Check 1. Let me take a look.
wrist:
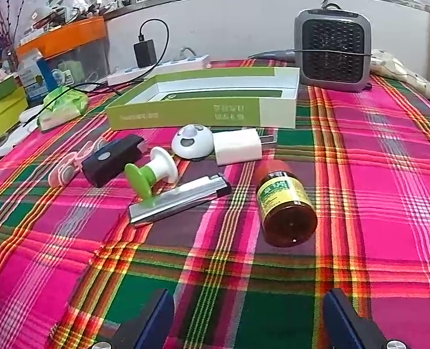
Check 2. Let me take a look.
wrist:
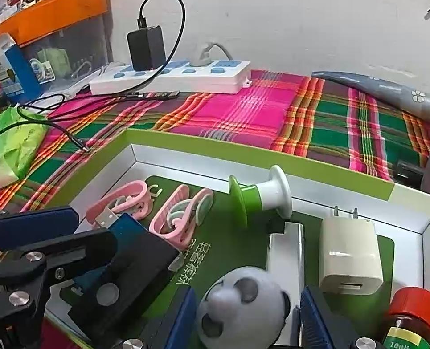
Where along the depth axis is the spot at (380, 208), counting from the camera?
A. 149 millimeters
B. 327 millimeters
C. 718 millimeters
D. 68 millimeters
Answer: A
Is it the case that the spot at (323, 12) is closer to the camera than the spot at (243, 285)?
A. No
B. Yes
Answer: A
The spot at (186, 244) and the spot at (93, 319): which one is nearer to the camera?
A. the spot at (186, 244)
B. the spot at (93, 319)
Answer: B
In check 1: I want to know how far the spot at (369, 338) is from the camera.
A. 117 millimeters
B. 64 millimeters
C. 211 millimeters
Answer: B
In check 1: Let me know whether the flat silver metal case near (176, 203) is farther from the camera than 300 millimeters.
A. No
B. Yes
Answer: A
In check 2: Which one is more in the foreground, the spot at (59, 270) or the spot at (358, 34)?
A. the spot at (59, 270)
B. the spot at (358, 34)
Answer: A
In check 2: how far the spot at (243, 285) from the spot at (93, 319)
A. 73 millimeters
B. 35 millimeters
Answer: A
